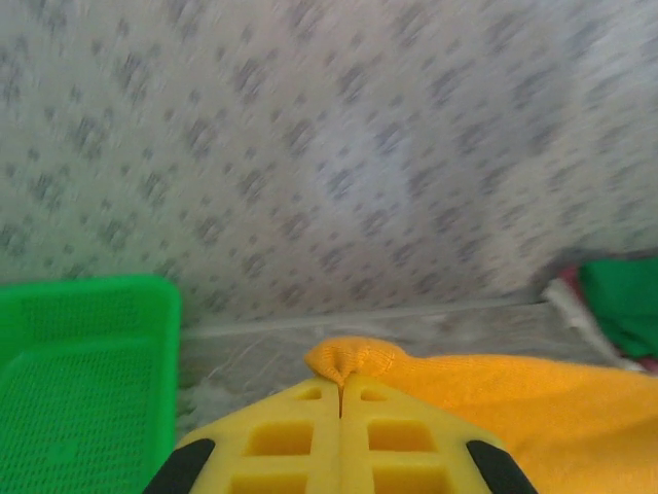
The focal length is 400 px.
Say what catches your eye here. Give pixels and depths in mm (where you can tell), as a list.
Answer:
- cloth [355,360]
- green t-shirt [622,304]: 646 mm

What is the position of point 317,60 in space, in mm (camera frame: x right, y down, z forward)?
(-18, -204, 438)

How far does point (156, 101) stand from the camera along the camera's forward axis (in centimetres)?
42.8

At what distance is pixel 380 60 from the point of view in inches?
17.83

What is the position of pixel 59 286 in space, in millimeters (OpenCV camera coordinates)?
(-356, 50, 517)

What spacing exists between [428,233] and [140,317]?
1.426ft

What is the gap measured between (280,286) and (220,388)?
6.68 inches

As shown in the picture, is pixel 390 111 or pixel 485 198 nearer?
pixel 390 111

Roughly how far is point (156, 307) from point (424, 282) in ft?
1.376

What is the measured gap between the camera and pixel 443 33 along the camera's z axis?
1.478ft

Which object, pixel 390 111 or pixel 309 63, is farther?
pixel 390 111

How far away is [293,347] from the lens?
60.2 cm

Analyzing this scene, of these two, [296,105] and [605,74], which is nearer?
[296,105]

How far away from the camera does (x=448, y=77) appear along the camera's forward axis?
48.2 centimetres

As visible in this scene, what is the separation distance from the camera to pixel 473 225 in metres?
0.635

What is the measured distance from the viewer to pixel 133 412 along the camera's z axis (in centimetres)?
49.5

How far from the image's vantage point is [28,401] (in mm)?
490

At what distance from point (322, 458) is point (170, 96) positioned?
45.1cm
